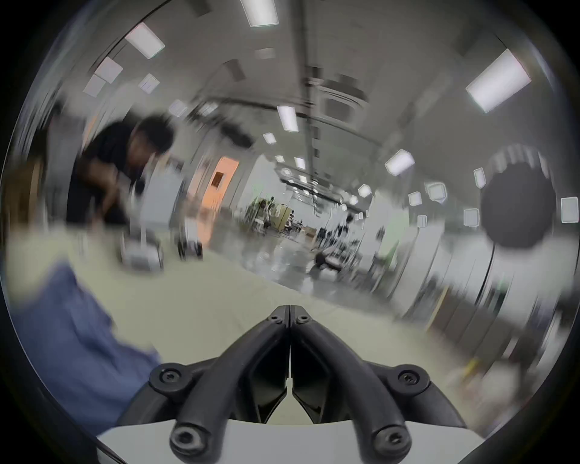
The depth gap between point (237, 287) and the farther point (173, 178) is 1.2 meters.
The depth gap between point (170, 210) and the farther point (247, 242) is 1.9 meters.
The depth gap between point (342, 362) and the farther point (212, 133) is 6.1 meters.
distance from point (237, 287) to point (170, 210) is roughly 2.2 meters
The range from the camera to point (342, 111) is 2.8 meters.
